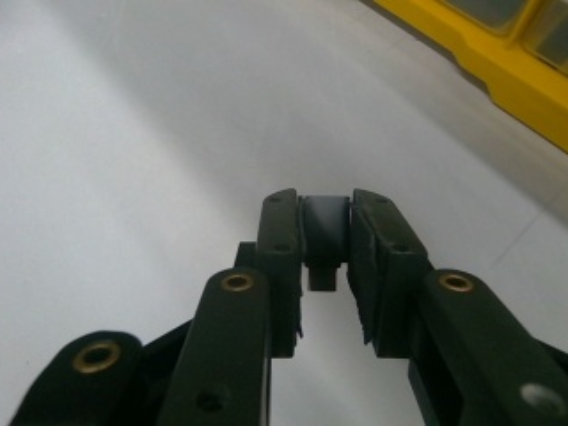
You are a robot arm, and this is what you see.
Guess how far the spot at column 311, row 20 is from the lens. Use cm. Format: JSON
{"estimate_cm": 24.0}

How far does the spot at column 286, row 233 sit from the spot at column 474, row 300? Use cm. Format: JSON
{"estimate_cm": 3.8}

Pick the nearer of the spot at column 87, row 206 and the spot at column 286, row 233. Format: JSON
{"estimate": "spot at column 286, row 233"}

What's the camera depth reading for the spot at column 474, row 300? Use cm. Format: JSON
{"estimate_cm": 6.6}

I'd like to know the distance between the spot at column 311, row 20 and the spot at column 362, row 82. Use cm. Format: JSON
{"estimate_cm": 5.8}

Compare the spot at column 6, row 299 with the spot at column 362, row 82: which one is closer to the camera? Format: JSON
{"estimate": "spot at column 6, row 299"}

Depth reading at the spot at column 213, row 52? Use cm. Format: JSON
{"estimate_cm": 23.7}

